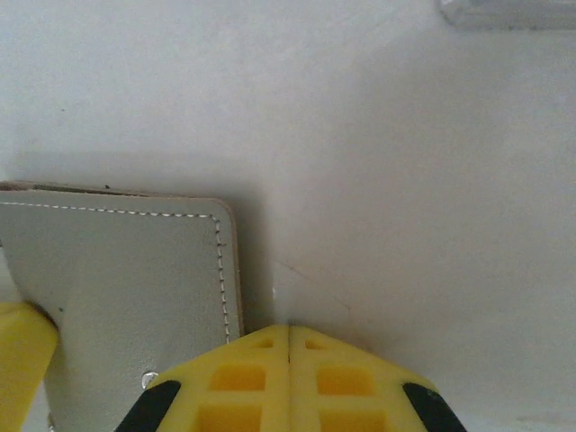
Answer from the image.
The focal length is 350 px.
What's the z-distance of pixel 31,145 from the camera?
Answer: From where the picture was taken, pixel 31,145 is about 4.1 inches away.
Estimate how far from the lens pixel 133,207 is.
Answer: Looking through the camera, pixel 133,207 is about 3.4 inches away.
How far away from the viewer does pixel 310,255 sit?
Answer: The distance between the lens and pixel 310,255 is 3.3 inches.
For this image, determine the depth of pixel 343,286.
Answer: Pixel 343,286 appears at a camera distance of 3.3 inches.
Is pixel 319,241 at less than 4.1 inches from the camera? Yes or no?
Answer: yes
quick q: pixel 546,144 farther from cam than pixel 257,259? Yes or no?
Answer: no
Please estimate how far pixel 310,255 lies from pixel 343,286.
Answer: distance from pixel 310,255 to pixel 343,286 is roughly 0.4 inches
